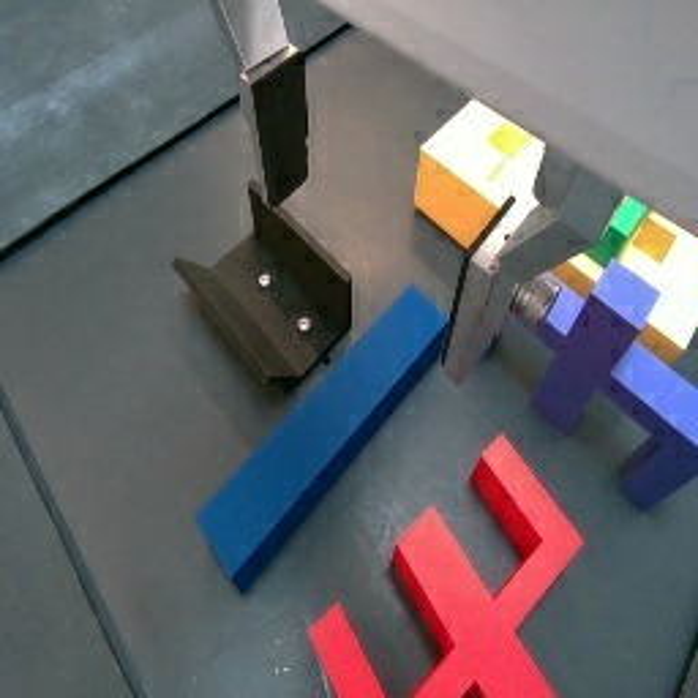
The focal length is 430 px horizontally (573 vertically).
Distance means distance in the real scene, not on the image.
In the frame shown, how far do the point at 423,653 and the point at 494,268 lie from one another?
0.213 metres

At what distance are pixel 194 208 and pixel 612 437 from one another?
0.394 m

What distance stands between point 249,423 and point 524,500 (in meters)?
0.195

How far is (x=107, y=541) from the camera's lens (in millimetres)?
284

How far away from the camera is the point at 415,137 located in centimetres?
46.6

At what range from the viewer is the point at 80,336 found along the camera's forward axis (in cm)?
35.4

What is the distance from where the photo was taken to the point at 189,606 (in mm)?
267

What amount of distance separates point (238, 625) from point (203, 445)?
98mm

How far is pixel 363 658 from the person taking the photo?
229 mm

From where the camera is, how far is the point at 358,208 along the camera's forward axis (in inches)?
16.52

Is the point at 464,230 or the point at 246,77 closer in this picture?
the point at 246,77

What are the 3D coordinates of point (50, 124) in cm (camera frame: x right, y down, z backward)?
(-27.7, -16.1, -40.1)

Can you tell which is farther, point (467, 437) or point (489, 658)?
point (467, 437)

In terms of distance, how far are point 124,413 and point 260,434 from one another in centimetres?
10.7

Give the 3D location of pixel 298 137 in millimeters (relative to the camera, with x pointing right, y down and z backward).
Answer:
(-16, -59, -158)

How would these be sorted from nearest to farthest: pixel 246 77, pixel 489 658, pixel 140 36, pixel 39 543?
1. pixel 246 77
2. pixel 489 658
3. pixel 39 543
4. pixel 140 36

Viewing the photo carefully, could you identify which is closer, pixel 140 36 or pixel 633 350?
pixel 633 350

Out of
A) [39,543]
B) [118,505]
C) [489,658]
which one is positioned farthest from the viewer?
[118,505]

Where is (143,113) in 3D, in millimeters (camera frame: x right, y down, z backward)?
(-207, -185, -441)

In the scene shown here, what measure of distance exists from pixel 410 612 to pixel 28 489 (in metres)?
0.262

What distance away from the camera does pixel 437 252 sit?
0.395 metres

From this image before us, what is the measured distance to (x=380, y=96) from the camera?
19.66 inches

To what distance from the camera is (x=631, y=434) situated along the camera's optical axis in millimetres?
317
